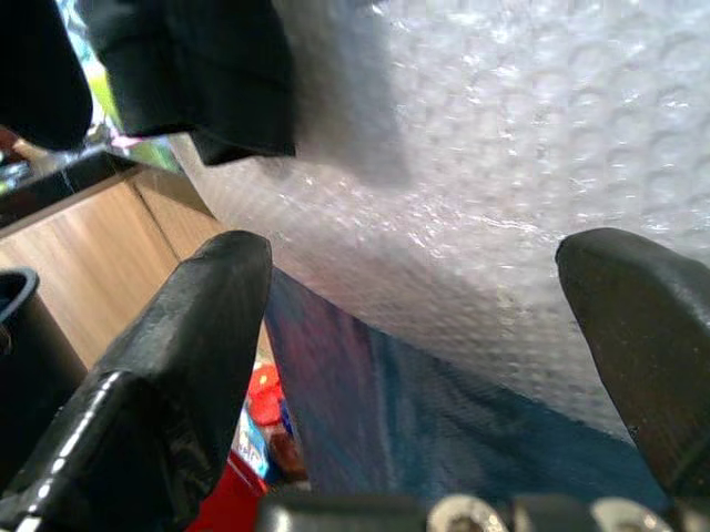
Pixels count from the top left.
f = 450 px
depth of the surface at (493,282)
In inches, please.
=> 6.0
Along the viewing direction, how far away is the surface at (487,234)? In inches, please.
=> 5.6
How far away does the surface at (464,297) sit from the point where this was shot? In inches, please.
=> 6.6
